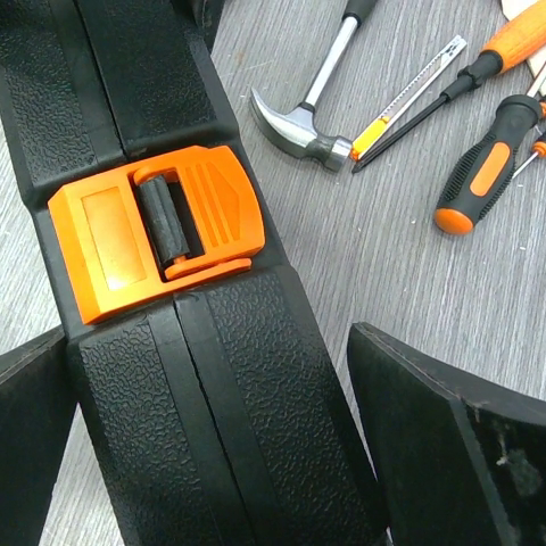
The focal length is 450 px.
Q: Which side should I shove the orange latch from, right or left, so it slides out of the frame across the closer side edge?
A: right
Q: I want a half-size crop that includes the orange latch. Which half do I discard, left or right?
A: right
